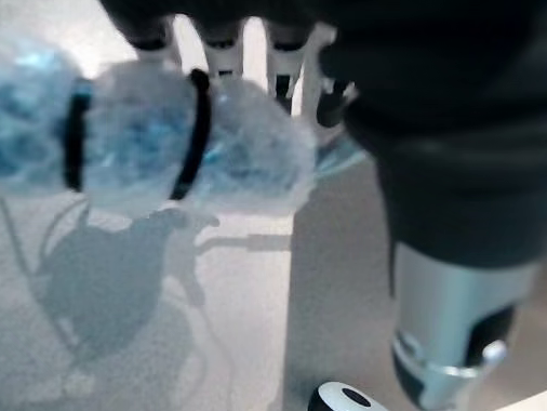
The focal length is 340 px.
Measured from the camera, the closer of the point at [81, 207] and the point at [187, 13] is the point at [187, 13].
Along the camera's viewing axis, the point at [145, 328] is 393 millimetres out.
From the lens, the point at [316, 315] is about 498 millimetres away.
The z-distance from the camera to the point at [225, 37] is 137 millimetres.
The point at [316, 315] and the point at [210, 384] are 179 millimetres apart.
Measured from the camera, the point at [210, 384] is 428 millimetres away.
